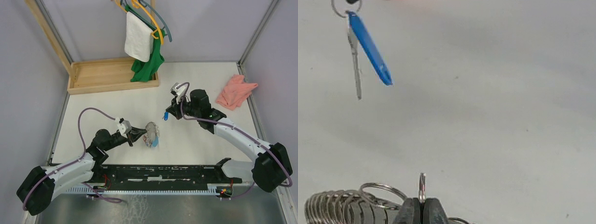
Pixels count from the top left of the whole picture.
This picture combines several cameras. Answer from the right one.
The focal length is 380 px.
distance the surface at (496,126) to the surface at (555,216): 12 cm.
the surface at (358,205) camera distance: 23 cm.
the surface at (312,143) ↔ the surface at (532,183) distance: 21 cm.
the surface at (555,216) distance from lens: 33 cm.
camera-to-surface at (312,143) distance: 36 cm.
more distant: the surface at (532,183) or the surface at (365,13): The surface at (365,13).
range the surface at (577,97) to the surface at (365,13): 31 cm.
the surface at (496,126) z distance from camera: 40 cm.
